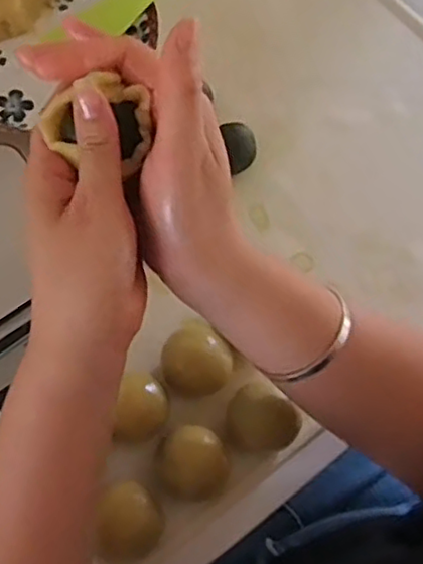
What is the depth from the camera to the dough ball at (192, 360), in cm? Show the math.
Edges: (195, 323), (195, 397)
True size across the view ≈ 5.2 cm
Size in the image = 397 − 323 = 74 px
Focal length ≈ 640 px
Distance = focal length × true size / size in the image = 640 × 5.2 / 74 = 45.0 cm
